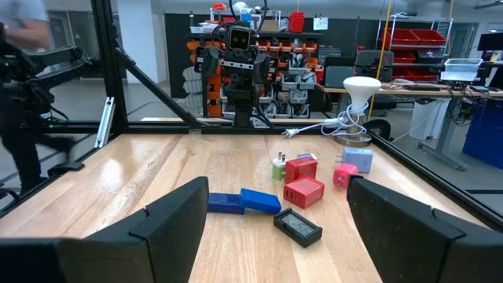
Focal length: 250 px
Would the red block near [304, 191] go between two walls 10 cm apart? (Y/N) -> Y
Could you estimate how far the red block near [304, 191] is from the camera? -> roughly 40.9 cm
